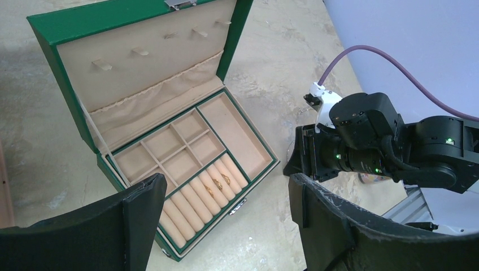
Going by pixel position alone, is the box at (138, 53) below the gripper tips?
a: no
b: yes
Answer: a: no
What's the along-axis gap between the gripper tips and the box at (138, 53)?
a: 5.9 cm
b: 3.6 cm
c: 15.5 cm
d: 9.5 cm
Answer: c: 15.5 cm
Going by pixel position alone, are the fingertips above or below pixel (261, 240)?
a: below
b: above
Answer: b: above
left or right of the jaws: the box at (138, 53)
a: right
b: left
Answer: b: left
